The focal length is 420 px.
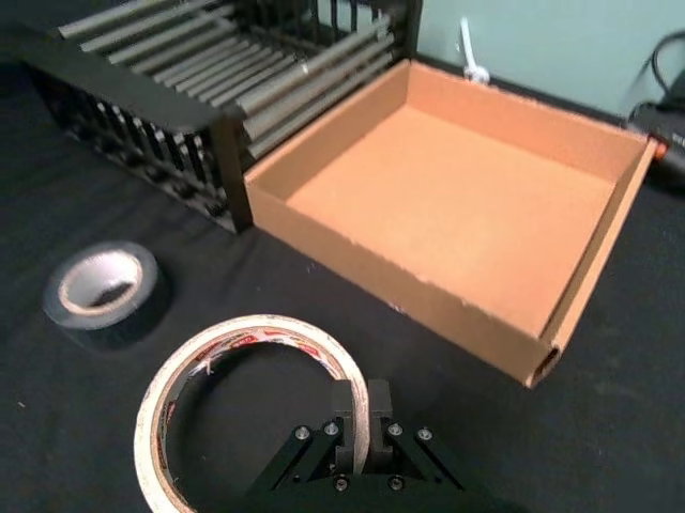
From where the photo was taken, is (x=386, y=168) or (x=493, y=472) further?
(x=386, y=168)

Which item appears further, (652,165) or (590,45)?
(590,45)

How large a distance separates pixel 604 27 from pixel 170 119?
357 millimetres

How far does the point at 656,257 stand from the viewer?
268 millimetres

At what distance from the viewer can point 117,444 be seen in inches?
7.74

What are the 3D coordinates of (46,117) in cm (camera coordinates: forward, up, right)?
(38.5, 13.5, -27.5)

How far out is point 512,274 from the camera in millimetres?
259

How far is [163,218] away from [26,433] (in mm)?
150

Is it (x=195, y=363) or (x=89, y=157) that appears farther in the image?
(x=89, y=157)

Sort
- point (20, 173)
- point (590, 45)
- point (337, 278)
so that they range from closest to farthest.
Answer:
point (337, 278) → point (20, 173) → point (590, 45)

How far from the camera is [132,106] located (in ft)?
0.741

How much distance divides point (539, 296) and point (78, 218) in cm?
31.2

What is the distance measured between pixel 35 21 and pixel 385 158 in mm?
517

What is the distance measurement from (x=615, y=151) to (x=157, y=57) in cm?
39.9

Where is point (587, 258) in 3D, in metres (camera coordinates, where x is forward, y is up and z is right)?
(0.244, 0.003, 0.141)

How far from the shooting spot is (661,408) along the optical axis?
0.205 metres

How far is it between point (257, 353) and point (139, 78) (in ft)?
0.578

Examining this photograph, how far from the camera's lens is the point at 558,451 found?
0.192 meters

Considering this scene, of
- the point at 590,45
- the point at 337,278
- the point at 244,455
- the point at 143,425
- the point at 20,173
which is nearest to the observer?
the point at 143,425

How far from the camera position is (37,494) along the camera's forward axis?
0.183 meters

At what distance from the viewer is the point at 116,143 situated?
1.063 ft

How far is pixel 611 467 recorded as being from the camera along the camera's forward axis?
0.616ft

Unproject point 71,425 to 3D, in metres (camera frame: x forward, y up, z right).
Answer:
(0.202, -0.079, -0.133)
